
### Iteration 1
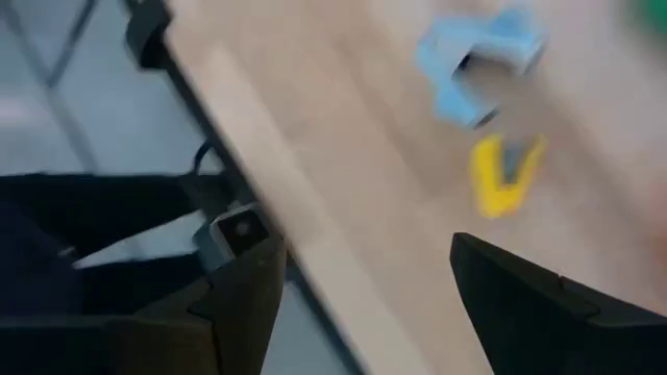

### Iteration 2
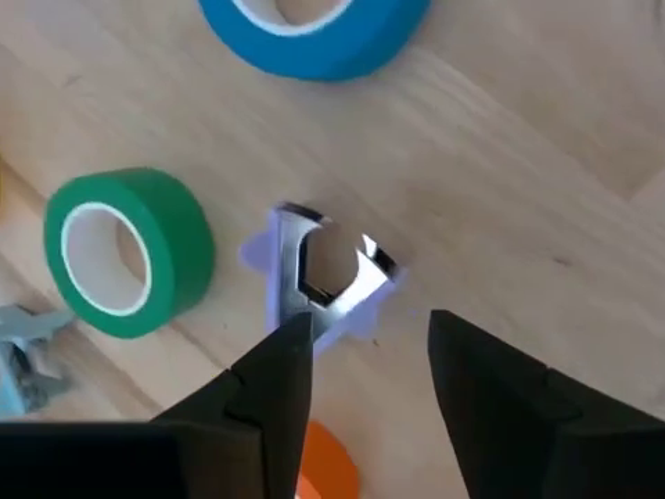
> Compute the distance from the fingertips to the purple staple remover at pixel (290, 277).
1.7 in.
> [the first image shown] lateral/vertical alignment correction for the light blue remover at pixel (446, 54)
1.7 in right; 2.3 in up.
